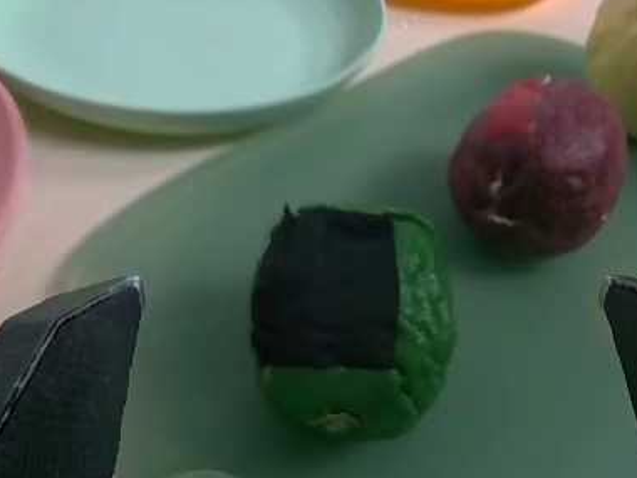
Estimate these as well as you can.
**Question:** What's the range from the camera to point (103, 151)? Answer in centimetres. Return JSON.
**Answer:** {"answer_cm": 24.2}

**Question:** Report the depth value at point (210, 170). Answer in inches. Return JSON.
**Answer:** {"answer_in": 9.5}

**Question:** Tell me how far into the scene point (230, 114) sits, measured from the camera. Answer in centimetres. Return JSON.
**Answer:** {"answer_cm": 25.1}

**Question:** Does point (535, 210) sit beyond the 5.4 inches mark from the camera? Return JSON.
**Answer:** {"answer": true}

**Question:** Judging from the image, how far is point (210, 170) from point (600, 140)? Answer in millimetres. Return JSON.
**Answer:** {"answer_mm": 132}

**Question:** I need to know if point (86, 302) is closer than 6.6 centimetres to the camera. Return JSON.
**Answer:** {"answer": false}

